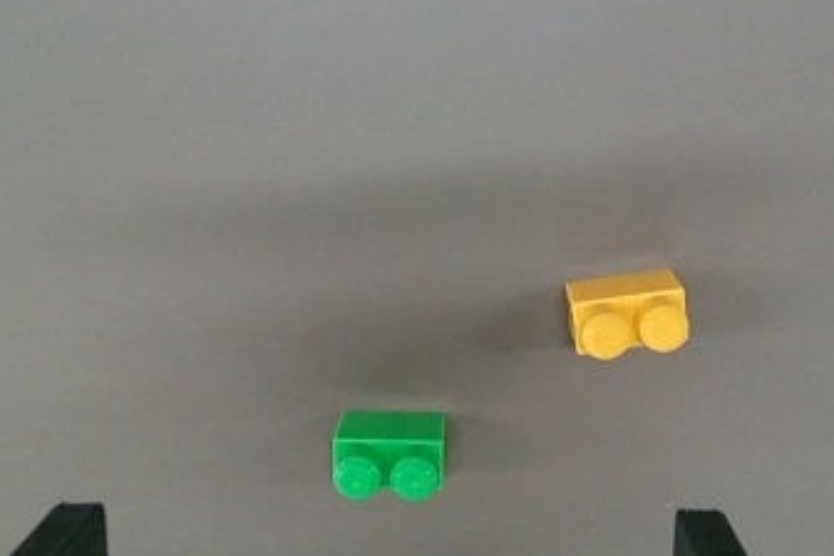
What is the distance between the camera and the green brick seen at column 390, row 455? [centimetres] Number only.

54.4

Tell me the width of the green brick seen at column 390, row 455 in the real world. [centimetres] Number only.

4.6

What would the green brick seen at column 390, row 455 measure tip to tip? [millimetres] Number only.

65

